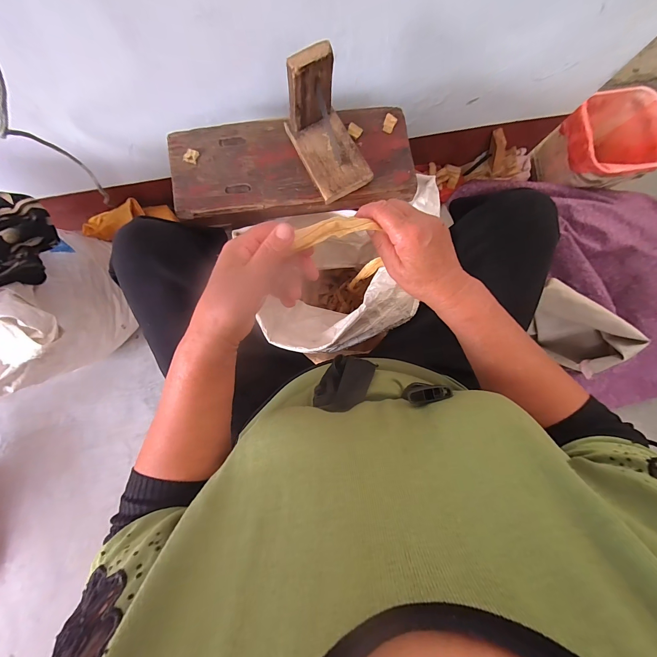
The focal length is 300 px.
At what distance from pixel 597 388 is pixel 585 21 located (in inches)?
30.08

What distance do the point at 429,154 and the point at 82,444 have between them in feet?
4.057

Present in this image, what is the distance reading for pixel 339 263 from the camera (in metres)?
0.604

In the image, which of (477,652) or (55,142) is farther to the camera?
(55,142)

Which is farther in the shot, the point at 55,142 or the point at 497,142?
the point at 497,142

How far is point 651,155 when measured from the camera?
2.514ft

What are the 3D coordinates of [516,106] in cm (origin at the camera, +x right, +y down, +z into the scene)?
(42.0, -49.5, 67.2)

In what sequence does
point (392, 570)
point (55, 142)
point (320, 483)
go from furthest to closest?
point (55, 142) → point (320, 483) → point (392, 570)

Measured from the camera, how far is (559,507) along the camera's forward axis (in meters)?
0.163

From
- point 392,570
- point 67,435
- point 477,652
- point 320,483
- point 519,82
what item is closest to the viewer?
point 477,652

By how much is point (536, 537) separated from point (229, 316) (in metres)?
0.240

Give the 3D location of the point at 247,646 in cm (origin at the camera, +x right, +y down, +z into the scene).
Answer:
(-3.6, 13.9, 13.1)

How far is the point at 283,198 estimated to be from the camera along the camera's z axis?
0.438 meters

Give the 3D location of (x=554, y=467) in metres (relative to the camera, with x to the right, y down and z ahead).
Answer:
(0.138, 0.085, 0.184)

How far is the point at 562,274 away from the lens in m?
0.685

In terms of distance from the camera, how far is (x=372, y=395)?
1.004 ft

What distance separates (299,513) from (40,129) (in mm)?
695

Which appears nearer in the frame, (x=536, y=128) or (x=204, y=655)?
(x=204, y=655)

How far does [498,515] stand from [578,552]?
0.112ft

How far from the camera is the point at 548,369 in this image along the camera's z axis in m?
0.291

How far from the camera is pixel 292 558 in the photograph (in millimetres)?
158

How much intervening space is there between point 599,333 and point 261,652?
839mm

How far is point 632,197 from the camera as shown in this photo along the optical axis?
723 mm
